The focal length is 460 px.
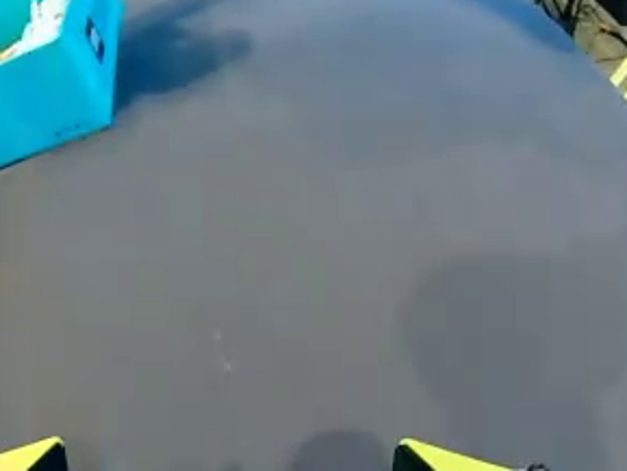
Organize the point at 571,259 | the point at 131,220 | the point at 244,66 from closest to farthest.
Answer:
the point at 571,259
the point at 131,220
the point at 244,66

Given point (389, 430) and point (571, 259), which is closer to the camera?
point (389, 430)

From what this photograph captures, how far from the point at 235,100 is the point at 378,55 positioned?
0.608 ft

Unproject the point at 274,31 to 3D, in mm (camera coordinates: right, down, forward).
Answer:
(-44, -277, 579)

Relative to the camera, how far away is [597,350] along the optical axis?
1.050 ft

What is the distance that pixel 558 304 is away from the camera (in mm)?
345

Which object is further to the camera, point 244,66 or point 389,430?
point 244,66

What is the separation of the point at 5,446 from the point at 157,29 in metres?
0.60

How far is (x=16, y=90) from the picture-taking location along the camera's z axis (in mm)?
410

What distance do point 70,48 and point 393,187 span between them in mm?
361

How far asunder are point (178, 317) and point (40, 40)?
1.398 feet

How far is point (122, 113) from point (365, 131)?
0.958 ft

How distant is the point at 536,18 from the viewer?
578 mm

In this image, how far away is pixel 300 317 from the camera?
0.35 meters

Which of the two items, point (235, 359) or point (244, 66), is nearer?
point (235, 359)

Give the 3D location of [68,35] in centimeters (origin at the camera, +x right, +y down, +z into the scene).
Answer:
(-25.1, -22.2, 40.9)

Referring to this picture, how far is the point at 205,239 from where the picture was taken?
15.81 inches

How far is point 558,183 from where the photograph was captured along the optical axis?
41.2 centimetres

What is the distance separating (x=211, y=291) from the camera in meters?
0.37

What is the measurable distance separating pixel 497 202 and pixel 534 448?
0.709 ft

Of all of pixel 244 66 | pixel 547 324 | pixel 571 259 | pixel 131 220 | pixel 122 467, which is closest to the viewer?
pixel 122 467

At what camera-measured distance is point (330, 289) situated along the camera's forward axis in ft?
1.20

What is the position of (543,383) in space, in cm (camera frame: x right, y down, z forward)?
(18.2, 10.7, 31.1)
